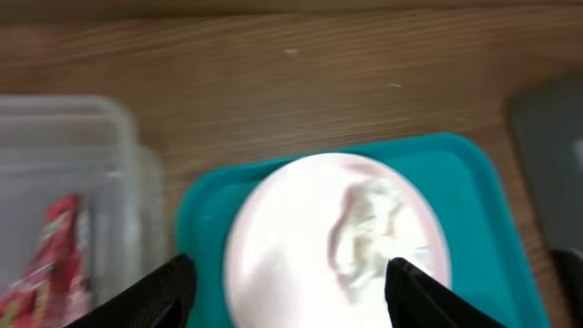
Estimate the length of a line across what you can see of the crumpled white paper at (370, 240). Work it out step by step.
Actual size ≈ 8.4 cm
Edge pixels: (334, 256), (418, 220)
Size in pixels = √((418 − 334)² + (256 − 220)²) = 91 px
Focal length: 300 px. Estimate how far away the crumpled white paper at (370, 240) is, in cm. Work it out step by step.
Distance = focal length × actual size ÷ size in pixels = 300 × 8.4 ÷ 91 = 27.7 cm
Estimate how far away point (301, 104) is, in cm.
30.0
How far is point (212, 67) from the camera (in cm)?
29.5
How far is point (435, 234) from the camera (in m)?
0.27
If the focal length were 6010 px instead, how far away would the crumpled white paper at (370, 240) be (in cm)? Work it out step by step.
Distance = focal length × actual size ÷ size in pixels = 6010 × 8.4 ÷ 91 = 554.8 cm
